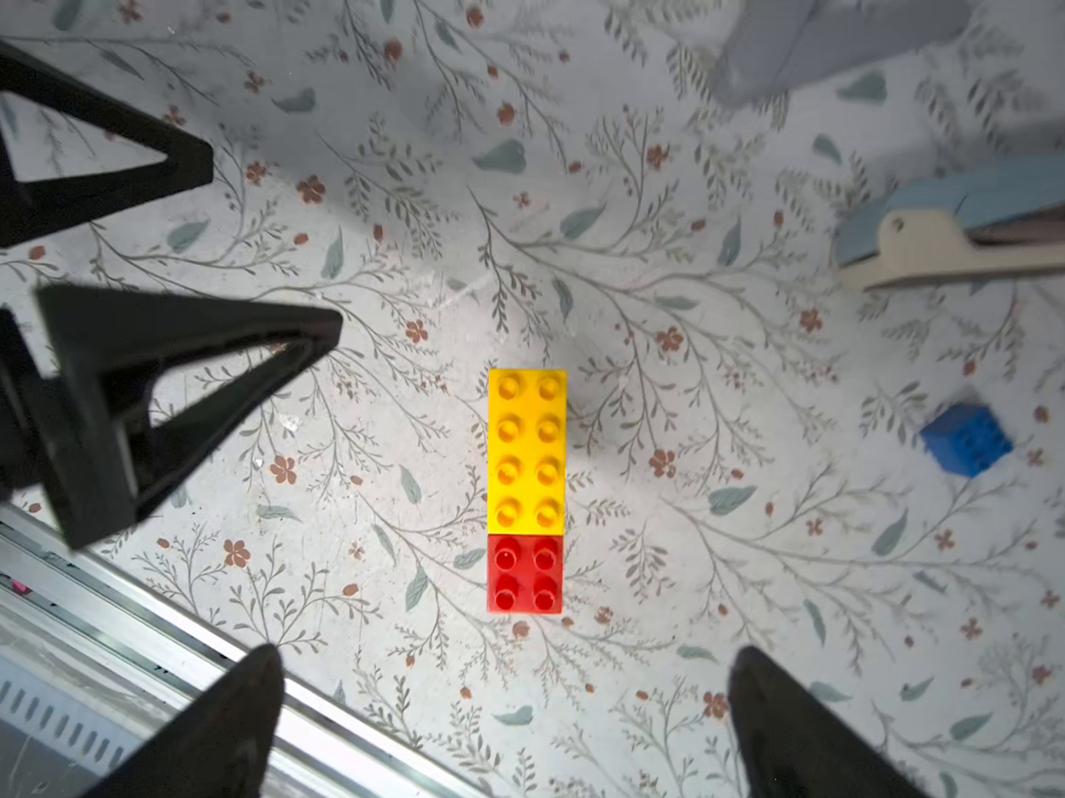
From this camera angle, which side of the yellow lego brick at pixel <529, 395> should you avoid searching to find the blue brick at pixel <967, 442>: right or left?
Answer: left
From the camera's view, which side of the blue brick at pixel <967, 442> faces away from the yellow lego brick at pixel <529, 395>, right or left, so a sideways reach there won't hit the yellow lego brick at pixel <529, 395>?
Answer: right
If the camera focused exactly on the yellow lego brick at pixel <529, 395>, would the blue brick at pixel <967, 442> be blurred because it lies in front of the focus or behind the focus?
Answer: behind the focus
